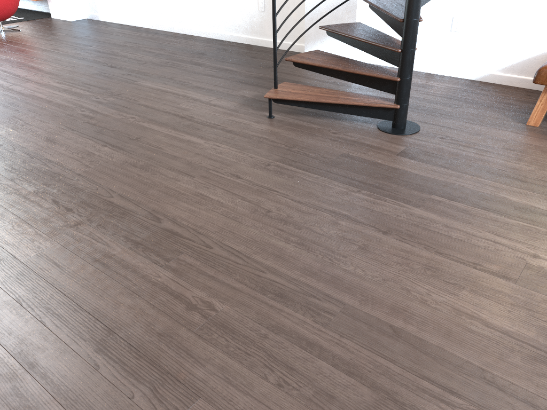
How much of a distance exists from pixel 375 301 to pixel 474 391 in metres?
0.48

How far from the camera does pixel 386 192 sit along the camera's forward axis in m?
2.61

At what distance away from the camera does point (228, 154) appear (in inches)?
122

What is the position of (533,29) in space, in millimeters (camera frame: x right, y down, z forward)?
(2147, -1454, 3914)

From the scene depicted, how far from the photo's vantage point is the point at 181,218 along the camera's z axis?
243 centimetres

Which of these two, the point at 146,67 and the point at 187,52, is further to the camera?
the point at 187,52

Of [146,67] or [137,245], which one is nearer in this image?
[137,245]

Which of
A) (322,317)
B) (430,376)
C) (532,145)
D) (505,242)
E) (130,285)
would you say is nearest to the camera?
(430,376)

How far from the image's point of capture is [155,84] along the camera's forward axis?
4486 mm

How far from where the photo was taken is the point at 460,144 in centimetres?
314

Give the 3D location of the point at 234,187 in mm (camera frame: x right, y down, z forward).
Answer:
(-224, -99, 2706)

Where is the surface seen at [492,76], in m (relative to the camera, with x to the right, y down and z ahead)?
(1.97, -1.15, 4.25)

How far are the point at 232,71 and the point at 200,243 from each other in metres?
2.99

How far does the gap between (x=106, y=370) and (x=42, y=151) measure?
210 cm

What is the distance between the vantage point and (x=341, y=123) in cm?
352

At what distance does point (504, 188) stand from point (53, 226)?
2416 millimetres

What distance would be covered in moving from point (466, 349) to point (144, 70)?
431 centimetres

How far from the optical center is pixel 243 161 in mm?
3000

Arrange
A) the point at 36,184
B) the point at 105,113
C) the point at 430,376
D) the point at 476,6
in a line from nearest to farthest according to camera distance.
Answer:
1. the point at 430,376
2. the point at 36,184
3. the point at 105,113
4. the point at 476,6

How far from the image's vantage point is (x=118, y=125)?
360cm

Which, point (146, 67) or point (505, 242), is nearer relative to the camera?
point (505, 242)

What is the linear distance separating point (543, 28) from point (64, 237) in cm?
392

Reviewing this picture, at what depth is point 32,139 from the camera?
3.39 metres
